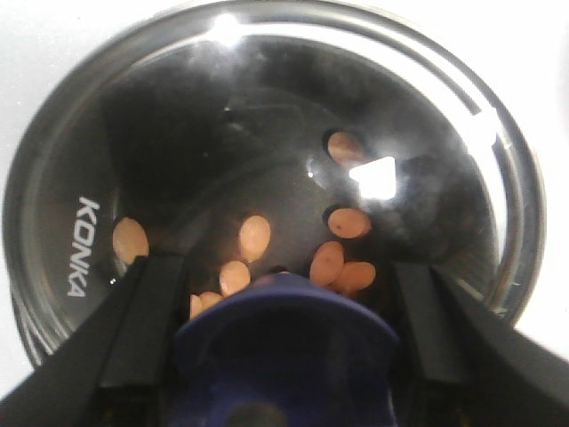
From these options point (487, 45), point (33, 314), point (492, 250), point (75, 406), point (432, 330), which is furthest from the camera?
point (487, 45)

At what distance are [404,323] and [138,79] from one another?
0.16m

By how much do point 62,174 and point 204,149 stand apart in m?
0.07

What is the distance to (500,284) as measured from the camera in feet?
0.72

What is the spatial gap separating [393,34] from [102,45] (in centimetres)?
13.8

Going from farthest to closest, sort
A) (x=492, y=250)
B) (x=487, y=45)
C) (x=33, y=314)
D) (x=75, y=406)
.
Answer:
1. (x=487, y=45)
2. (x=492, y=250)
3. (x=33, y=314)
4. (x=75, y=406)

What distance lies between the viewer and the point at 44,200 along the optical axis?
0.20 m

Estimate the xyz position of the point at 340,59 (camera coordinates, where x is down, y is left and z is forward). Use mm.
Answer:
(-64, -26, 207)

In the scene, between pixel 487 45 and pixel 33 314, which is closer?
pixel 33 314

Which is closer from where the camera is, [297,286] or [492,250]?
[297,286]

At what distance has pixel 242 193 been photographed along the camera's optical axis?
0.23 meters

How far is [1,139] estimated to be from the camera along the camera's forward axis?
22.2 cm

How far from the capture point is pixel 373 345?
9.3 centimetres

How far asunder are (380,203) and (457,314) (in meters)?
0.14

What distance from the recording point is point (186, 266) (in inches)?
4.13

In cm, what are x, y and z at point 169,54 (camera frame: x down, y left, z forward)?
(-6.3, 5.3, 20.0)

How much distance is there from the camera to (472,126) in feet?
0.69

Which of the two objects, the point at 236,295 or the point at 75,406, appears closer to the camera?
the point at 75,406

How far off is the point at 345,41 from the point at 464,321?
0.496 ft

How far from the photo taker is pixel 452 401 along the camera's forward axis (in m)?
0.08

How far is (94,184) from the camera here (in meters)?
0.21

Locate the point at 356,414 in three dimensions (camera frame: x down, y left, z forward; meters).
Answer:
(0.048, -0.015, 0.095)

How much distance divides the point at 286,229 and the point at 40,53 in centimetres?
15.1
